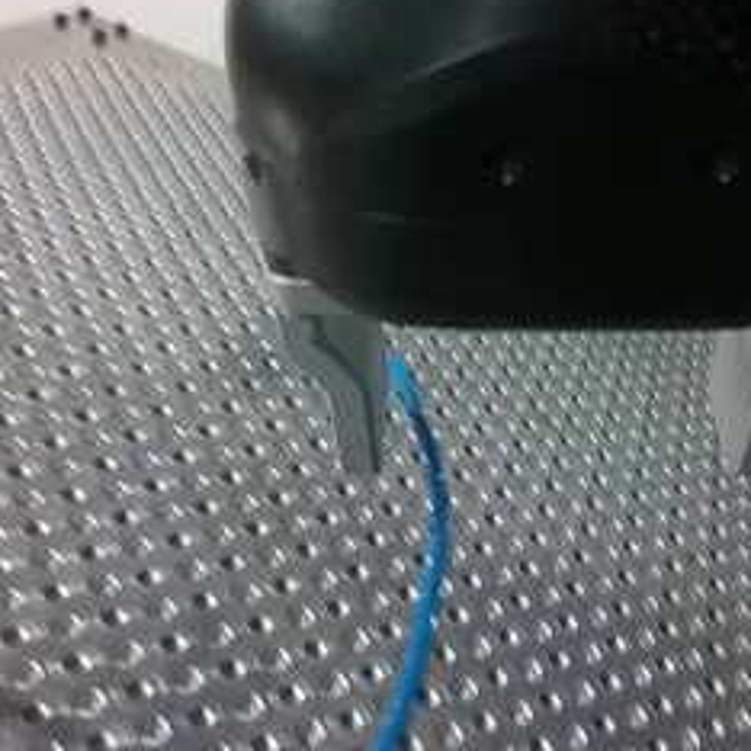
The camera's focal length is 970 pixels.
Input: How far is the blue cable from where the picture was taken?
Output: 324mm
